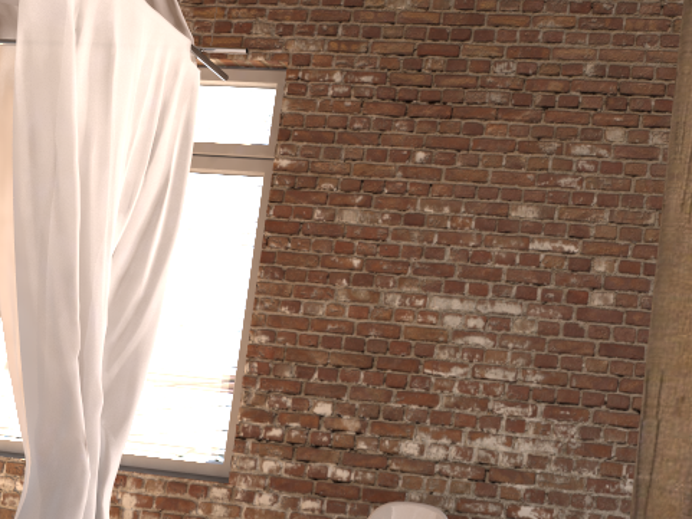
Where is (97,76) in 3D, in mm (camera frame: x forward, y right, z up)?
(3171, -596, 436)

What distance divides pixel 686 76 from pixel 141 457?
3.67 m

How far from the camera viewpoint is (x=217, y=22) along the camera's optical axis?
5.69 m

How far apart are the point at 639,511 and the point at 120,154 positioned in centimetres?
166

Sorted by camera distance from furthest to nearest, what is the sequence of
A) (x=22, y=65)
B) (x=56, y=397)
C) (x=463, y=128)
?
(x=463, y=128), (x=56, y=397), (x=22, y=65)

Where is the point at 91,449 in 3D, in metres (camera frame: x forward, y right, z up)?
(3.24, -0.64, -0.48)

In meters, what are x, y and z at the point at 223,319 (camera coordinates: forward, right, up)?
(5.50, -0.52, -0.26)

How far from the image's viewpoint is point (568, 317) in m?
4.94

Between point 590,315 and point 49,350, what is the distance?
2452 mm

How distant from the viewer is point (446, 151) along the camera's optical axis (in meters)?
5.25

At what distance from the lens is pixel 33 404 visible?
3.19m

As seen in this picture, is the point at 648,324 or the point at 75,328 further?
the point at 648,324

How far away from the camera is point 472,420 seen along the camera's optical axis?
4.98m

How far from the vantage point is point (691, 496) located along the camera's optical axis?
7.11 feet

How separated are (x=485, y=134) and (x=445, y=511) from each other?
1.54 m

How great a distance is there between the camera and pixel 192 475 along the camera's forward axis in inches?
213

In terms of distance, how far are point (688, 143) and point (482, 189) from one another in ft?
9.40

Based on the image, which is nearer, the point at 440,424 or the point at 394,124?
the point at 440,424

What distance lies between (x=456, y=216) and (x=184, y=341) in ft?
4.29

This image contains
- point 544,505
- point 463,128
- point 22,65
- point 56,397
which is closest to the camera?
point 22,65

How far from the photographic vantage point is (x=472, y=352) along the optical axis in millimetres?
5035

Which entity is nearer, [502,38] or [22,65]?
[22,65]

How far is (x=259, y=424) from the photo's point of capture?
5.26 m
